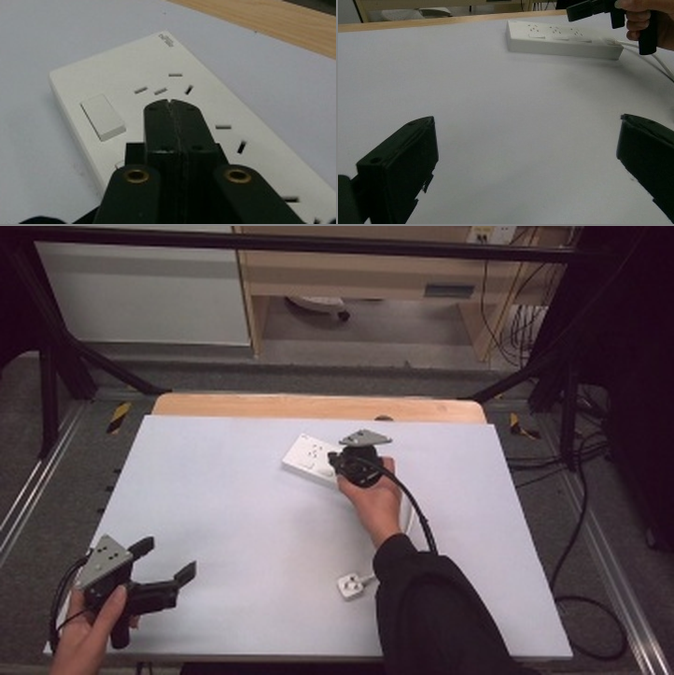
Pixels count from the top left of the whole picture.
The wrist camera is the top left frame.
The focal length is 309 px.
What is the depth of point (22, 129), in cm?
18.8
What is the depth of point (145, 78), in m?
0.18
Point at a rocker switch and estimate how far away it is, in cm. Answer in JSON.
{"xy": [101, 115], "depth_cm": 15.9}
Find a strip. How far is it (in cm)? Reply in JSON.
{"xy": [126, 87], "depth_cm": 17.4}
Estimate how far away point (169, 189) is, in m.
0.08
